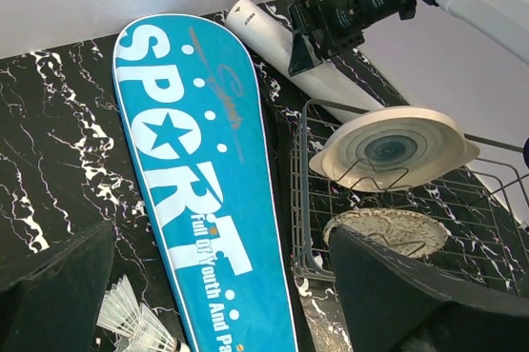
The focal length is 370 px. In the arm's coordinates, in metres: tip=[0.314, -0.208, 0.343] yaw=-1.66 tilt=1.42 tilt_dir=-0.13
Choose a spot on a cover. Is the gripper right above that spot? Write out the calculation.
Cover: at (195, 191)
Spot straight below the gripper: (156, 343)
Offset right in the image ≈ 0.035 m
Offset up in the image ≈ 0.201 m
Image right, in the arm's axes = (cos(yaw), sin(yaw)) = (cos(-1.66), sin(-1.66)) = (-0.089, -0.996)
Image up, in the arm's axes = (-sin(yaw), cos(yaw)) = (0.996, -0.089)
Move = offset right × image right + offset up × image up = 0.035 × (-0.089, -0.996) + 0.201 × (0.996, -0.089) = (0.197, -0.053) m
Goal = tip + move = (0.314, -0.208) + (0.197, -0.053) = (0.511, -0.261) m
Distance to move = √(0.197² + (-0.053)²) = 0.204 m
Lined up (within 0.02 m)? 0.204 ≥ 0.02, so no
